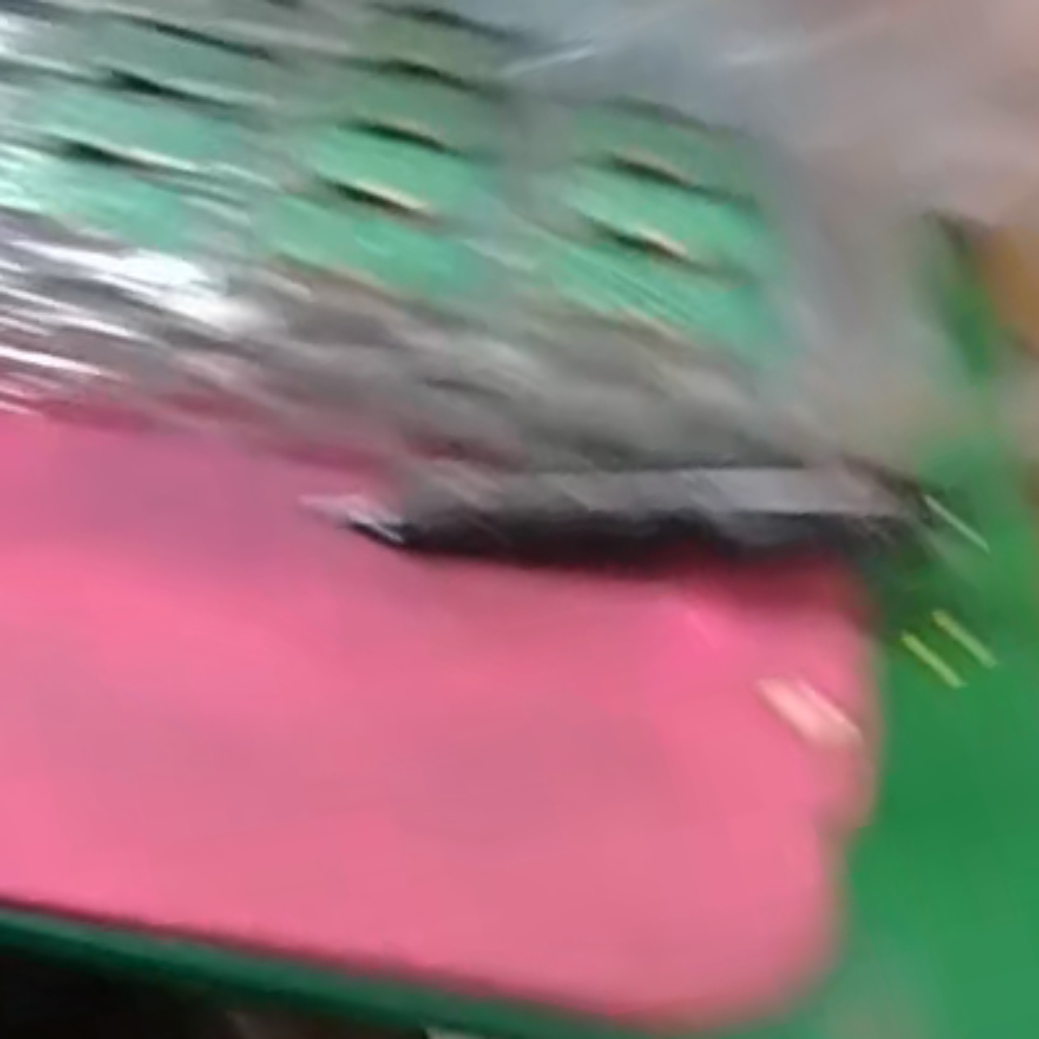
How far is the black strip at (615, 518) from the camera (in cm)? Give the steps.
Edges: (326, 514), (917, 514)
Real span ≈ 22.8 cm
Span in the image = 917 - 326 = 591 px
Focal length ≈ 1570 px
Distance from the camera = focal length * real span / span in the image = 1570 * 22.8 / 591 = 60.6 cm
